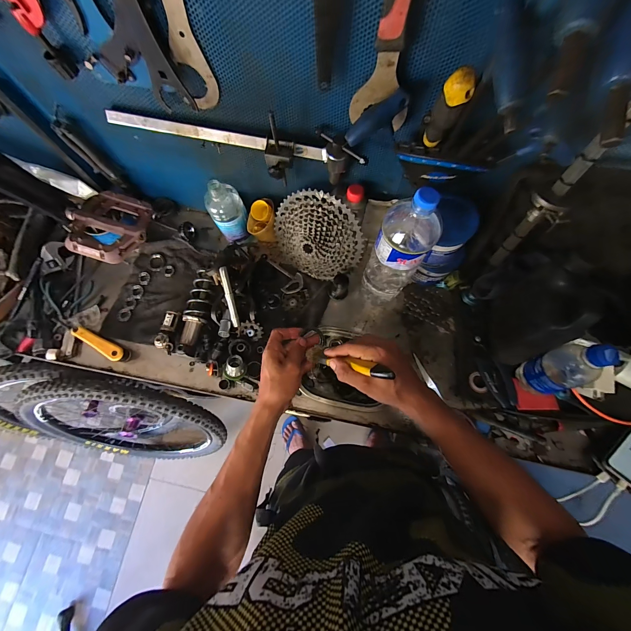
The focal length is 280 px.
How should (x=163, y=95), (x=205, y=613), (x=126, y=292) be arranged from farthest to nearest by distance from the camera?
(x=126, y=292) > (x=163, y=95) > (x=205, y=613)

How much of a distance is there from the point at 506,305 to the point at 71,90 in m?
0.853

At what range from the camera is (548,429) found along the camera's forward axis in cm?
55.4

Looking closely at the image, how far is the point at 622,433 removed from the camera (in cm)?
53.4

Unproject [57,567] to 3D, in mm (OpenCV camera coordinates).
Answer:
(-1113, 1085, 1225)

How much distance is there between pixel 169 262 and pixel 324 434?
1036mm

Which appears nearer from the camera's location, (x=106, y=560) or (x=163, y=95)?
(x=163, y=95)

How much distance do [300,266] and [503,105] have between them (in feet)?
1.549

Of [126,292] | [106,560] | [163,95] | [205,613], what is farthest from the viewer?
[106,560]

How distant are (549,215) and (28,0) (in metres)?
0.720

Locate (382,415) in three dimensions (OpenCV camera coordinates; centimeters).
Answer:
(13.3, 19.9, 56.6)

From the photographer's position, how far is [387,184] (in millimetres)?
537

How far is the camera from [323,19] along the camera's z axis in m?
0.305

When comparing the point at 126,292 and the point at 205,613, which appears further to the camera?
the point at 126,292

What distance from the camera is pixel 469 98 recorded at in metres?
0.285

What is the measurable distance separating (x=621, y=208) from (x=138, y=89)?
2.619 ft

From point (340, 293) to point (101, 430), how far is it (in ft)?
4.049

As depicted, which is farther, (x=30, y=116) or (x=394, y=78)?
(x=30, y=116)

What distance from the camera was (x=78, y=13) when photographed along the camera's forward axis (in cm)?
34.2

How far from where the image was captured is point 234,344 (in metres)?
0.600

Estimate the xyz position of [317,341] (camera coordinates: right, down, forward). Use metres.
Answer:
(0.003, 0.047, 0.511)

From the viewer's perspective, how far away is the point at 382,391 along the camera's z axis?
0.393m

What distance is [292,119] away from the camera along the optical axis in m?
0.437
